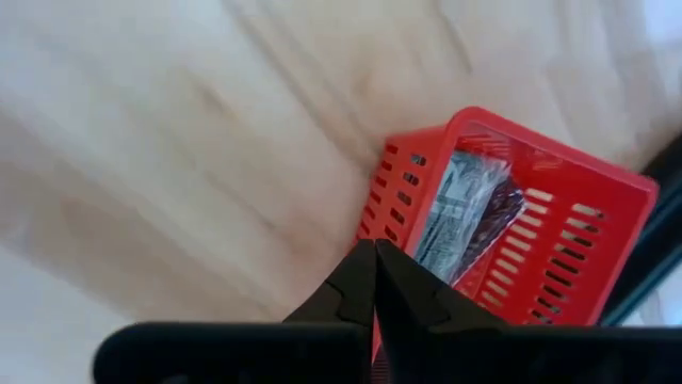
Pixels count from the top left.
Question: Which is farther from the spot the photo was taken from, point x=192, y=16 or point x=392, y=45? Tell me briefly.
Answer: Point x=392, y=45, I'd say.

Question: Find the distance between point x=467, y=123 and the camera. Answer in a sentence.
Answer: It's roughly 95 mm from the lens.

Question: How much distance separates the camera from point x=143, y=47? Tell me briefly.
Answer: 111 mm or so.

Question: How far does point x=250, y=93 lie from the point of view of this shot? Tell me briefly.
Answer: About 125 mm.

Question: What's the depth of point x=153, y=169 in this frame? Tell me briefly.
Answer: Approximately 122 mm.

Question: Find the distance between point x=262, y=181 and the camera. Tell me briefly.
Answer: About 136 mm.

